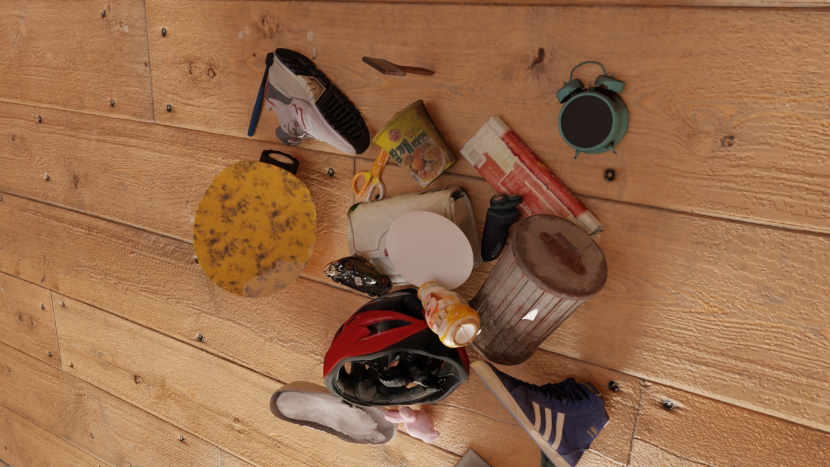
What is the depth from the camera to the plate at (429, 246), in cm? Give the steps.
Edge pixels: (386, 250), (472, 250)
Real size parallel to the image plane ~ 12.5 cm
Size in the image = 472 - 386 = 86 px
Focal length ~ 600 px
Distance from the camera = focal length * real size / size in the image = 600 * 12.5 / 86 = 87.2 cm
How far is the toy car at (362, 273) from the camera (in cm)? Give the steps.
Edge pixels: (328, 263), (391, 289)
Real size parallel to the image plane ~ 10.6 cm
Size in the image = sqrt((391 - 328)**2 + (289 - 263)**2) = 68 px
Distance from the camera = focal length * real size / size in the image = 600 * 10.6 / 68 = 93.5 cm
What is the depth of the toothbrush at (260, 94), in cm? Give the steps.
Edge pixels: (271, 52), (250, 137)
Real size parallel to the image plane ~ 16.0 cm
Size in the image = sqrt((271 - 250)**2 + (137 - 52)**2) = 88 px
Distance from the camera = focal length * real size / size in the image = 600 * 16.0 / 88 = 109.1 cm
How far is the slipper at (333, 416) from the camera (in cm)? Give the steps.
Edge pixels: (272, 393), (395, 434)
Real size parallel to the image plane ~ 24.4 cm
Size in the image = sqrt((395 - 272)**2 + (434 - 393)**2) = 130 px
Distance from the camera = focal length * real size / size in the image = 600 * 24.4 / 130 = 112.6 cm
